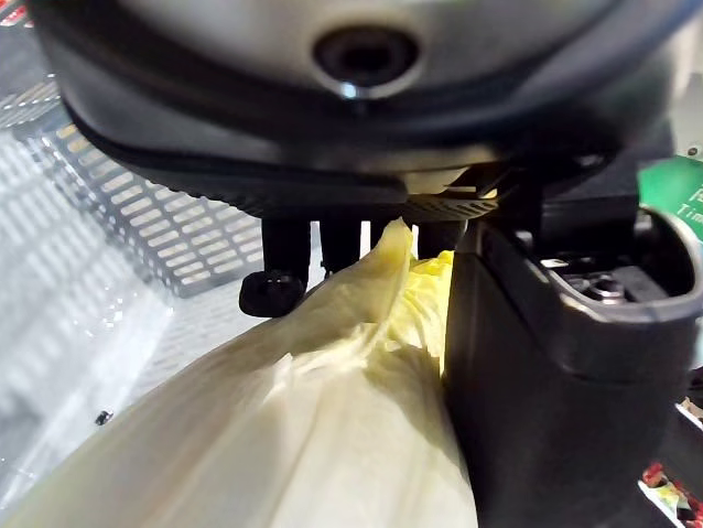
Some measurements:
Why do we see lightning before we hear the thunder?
Light travels much faster than sound, so the flash reaches us first.
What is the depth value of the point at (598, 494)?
56 millimetres
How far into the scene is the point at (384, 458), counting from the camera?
64 millimetres
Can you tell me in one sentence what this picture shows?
A black robotic hand is positioned over a pale, leafy vegetable that looks like a cabbage, with a grey perforated plastic basket beside it.
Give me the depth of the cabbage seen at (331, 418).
69 millimetres
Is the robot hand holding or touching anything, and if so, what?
It appears to be touching the tip of a pale, leafy vegetable with yellowish inner leaves.
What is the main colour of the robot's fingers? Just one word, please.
Black
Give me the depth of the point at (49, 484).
70 millimetres
